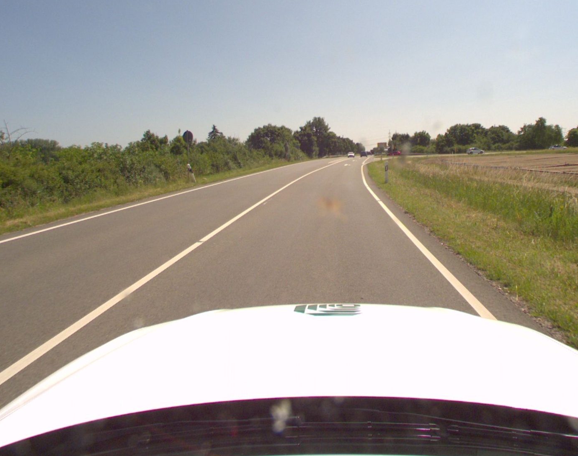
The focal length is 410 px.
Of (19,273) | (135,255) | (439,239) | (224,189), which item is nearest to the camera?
(19,273)

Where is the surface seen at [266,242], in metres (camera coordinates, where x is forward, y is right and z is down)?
(7.16, -0.36, 0.23)

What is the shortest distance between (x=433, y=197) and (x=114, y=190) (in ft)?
39.2

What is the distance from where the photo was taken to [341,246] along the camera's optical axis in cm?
668

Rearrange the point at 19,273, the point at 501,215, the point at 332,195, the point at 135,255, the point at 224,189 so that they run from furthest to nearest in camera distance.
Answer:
the point at 224,189 > the point at 332,195 > the point at 501,215 > the point at 135,255 > the point at 19,273

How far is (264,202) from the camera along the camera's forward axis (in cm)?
1268

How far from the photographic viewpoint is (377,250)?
6248mm

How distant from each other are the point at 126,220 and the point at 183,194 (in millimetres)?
5842

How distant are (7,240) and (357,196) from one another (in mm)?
9481

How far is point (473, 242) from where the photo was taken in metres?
7.01

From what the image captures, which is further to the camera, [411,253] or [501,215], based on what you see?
[501,215]

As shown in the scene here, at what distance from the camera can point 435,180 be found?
15436 millimetres

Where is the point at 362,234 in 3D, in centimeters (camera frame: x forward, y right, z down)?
(764, 140, 11)

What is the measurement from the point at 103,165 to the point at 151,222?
999 cm

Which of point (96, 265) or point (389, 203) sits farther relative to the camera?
point (389, 203)

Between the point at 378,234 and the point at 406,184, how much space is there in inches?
468

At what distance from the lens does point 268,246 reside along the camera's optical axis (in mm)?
6795

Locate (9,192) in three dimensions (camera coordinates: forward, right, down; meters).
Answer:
(12.67, -8.14, -1.12)

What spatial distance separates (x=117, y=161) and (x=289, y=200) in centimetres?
1094

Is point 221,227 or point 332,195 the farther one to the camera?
point 332,195

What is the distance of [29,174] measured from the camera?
13530mm

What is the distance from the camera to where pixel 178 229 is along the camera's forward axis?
27.9 ft

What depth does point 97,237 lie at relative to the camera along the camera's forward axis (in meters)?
7.98
